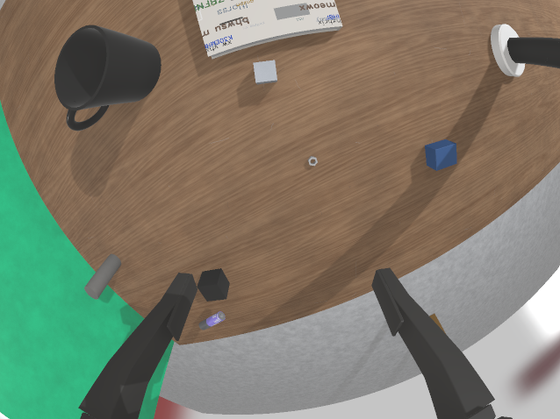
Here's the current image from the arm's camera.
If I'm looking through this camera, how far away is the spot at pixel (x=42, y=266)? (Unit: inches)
I'd estimate 9.5 in.

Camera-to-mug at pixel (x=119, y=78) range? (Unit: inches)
Maybe 5.2 in.

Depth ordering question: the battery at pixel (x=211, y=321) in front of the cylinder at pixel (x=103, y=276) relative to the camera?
No

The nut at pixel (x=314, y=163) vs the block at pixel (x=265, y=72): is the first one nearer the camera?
No

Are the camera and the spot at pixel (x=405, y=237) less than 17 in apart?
Yes

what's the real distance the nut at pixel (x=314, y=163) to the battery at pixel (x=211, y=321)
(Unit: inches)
That's roughly 13.0 in.

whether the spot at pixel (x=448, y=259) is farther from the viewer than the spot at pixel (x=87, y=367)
Yes

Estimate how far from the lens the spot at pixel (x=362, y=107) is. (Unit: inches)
The depth is 8.7 in.

